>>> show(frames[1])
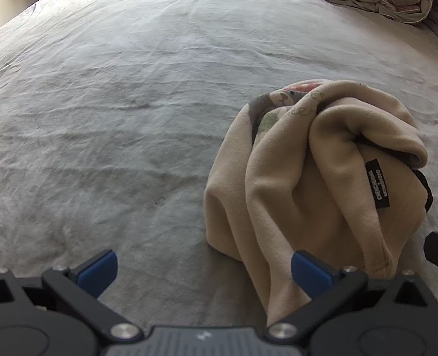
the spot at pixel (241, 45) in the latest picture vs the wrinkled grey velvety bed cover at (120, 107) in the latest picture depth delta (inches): 4.7
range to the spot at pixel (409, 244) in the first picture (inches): 8.5
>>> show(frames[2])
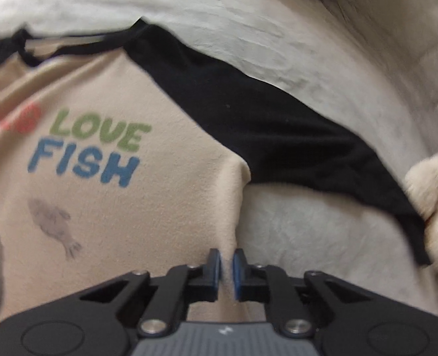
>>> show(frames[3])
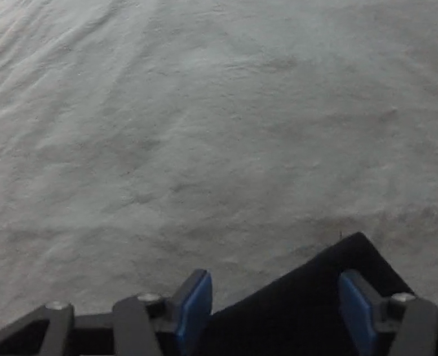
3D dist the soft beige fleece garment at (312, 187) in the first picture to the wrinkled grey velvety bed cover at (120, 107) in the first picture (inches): 10.8
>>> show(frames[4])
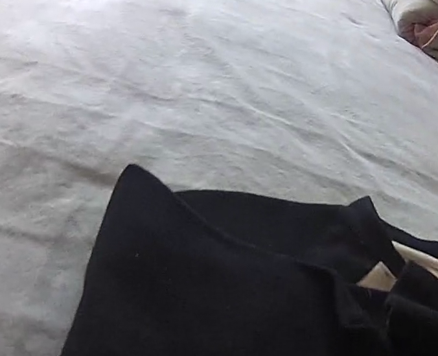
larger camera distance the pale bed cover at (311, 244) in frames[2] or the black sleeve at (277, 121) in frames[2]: black sleeve
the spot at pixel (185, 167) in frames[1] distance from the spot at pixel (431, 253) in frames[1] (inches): 9.2
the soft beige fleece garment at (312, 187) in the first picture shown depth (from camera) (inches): 7.7
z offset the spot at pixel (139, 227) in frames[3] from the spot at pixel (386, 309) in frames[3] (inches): 4.6
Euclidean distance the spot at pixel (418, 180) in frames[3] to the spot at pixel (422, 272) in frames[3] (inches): 1.9
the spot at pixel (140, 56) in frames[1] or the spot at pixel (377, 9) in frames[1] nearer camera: spot at pixel (140, 56) in frames[1]
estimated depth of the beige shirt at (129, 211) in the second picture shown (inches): 6.1
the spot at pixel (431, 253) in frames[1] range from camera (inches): 5.0
